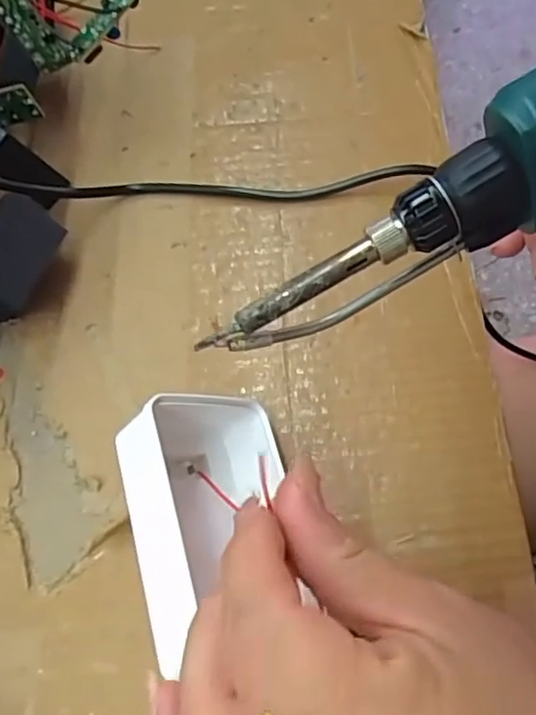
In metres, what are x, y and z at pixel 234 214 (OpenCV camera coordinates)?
(-0.015, -0.070, 0.307)

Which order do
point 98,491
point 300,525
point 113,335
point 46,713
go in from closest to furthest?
point 300,525, point 46,713, point 98,491, point 113,335

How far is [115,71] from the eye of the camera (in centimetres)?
35.2

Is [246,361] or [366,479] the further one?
[246,361]

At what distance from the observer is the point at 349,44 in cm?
33.9

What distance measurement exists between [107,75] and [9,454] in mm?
207

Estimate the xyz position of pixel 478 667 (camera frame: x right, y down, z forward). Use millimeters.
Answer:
(48, 69, 135)

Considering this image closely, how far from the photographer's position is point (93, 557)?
253 millimetres

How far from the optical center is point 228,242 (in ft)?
0.99

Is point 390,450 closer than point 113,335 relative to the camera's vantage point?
Yes

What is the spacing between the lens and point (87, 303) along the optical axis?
11.87 inches

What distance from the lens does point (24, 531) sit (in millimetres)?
264

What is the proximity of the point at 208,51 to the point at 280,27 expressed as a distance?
44 mm

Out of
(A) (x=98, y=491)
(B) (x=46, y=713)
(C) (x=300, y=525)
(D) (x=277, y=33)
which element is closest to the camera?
(C) (x=300, y=525)

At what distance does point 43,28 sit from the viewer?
0.30 metres

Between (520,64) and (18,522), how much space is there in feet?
5.08

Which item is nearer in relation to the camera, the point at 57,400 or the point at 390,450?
the point at 390,450

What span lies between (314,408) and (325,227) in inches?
3.64

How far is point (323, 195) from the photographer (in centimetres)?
30.3

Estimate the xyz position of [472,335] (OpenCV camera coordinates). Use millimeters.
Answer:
(91, -10, 262)

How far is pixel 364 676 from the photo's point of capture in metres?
0.12

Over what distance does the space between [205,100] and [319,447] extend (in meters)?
0.20

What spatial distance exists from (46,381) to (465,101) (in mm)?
1312
